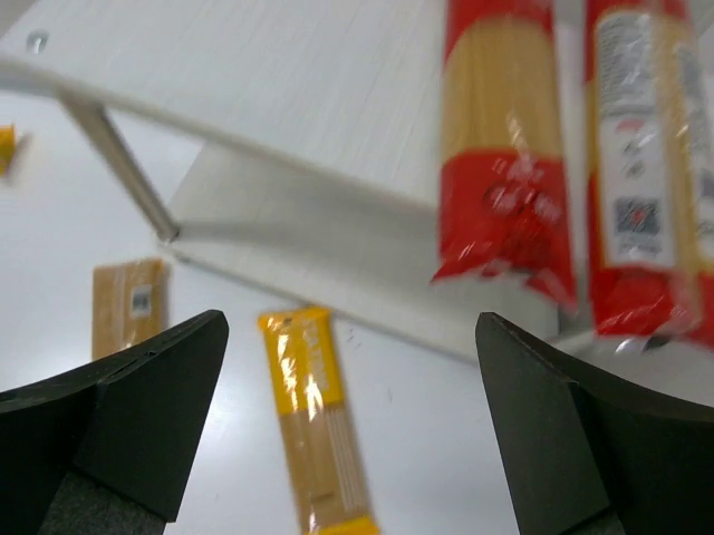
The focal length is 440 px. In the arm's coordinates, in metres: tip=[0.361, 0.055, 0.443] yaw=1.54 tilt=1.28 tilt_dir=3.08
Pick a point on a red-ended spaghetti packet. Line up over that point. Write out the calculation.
Red-ended spaghetti packet: pixel (504, 220)
Going straight down, the gripper lands at: (330, 414)
Error right in the picture ≈ 0.080 m
Error up in the picture ≈ 0.069 m
Picture right, in the arm's axes = (cos(yaw), sin(yaw)) = (cos(1.54), sin(1.54)) = (0.031, 1.000)
Picture up, in the arm's axes = (-sin(yaw), cos(yaw)) = (-1.000, 0.031)
Move = error right * picture right + error up * picture up = 0.080 * (0.031, 1.000) + 0.069 * (-1.000, 0.031) = (-0.067, 0.082) m
Target = tip + move = (0.361, 0.055) + (-0.067, 0.082) = (0.294, 0.137) m
Length of the move = sqrt((-0.067)^2 + 0.082^2) = 0.106 m
Already lined up (within 0.02 m)? 0.106 >= 0.02, so no
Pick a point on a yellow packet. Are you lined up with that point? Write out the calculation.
Yellow packet: pixel (316, 424)
Going straight down, the gripper lands at: (330, 414)
Error right in the picture ≈ -0.017 m
Error up in the picture ≈ -0.012 m
Picture right, in the arm's axes = (cos(yaw), sin(yaw)) = (cos(1.54), sin(1.54)) = (0.031, 1.000)
Picture up, in the arm's axes = (-sin(yaw), cos(yaw)) = (-1.000, 0.031)
Move = error right * picture right + error up * picture up = -0.017 * (0.031, 1.000) + (-0.012) * (-1.000, 0.031) = (0.011, -0.017) m
Target = tip + move = (0.361, 0.055) + (0.011, -0.017) = (0.372, 0.038) m
Length of the move = sqrt(0.011^2 + (-0.017)^2) = 0.02025 m
Lined up (within 0.02 m)? 0.02025 >= 0.02, so no
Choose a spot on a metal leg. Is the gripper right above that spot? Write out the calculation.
Metal leg: pixel (90, 116)
Going straight down, the gripper lands at: (330, 414)
Error right in the picture ≈ -0.195 m
Error up in the picture ≈ 0.190 m
Picture right, in the arm's axes = (cos(yaw), sin(yaw)) = (cos(1.54), sin(1.54)) = (0.031, 1.000)
Picture up, in the arm's axes = (-sin(yaw), cos(yaw)) = (-1.000, 0.031)
Move = error right * picture right + error up * picture up = -0.195 * (0.031, 1.000) + 0.190 * (-1.000, 0.031) = (-0.196, -0.189) m
Target = tip + move = (0.361, 0.055) + (-0.196, -0.189) = (0.165, -0.134) m
Length of the move = sqrt((-0.196)^2 + (-0.189)^2) = 0.272 m
Lined up (within 0.02 m)? 0.272 >= 0.02, so no
